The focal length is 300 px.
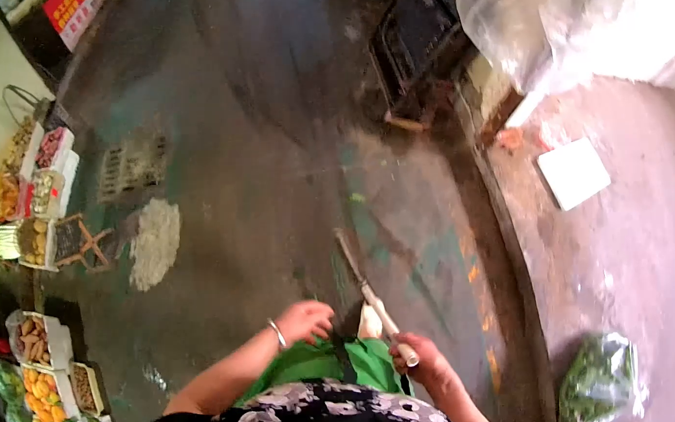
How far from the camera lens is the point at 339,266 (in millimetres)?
1336

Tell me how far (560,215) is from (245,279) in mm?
1574

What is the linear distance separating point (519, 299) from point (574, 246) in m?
0.414

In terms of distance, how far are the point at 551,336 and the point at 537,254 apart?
41.0 cm

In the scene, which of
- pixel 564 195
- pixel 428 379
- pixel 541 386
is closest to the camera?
pixel 428 379

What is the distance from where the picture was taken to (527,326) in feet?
3.631

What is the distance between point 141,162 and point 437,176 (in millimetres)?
1692

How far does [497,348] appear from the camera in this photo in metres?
1.112

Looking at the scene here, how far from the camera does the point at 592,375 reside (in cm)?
80.3

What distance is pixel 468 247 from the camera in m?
1.317

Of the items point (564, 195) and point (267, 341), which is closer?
point (267, 341)

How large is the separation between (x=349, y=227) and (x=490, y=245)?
2.234ft

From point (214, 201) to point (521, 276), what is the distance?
1539mm

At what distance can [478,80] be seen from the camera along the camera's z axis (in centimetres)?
125.5

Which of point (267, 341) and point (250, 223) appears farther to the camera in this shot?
point (250, 223)

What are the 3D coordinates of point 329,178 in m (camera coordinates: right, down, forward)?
(-0.040, -0.155, 1.432)

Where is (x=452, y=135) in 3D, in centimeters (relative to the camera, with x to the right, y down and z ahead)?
(60.3, -39.4, 145.6)

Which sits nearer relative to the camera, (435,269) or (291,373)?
(291,373)

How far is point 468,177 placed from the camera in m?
1.390

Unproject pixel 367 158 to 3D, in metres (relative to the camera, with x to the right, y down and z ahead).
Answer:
(0.145, -0.257, 1.453)

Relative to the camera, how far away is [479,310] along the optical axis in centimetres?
120.4

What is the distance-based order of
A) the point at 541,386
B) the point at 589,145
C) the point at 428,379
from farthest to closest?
the point at 589,145
the point at 541,386
the point at 428,379

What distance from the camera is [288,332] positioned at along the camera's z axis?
49.0 centimetres
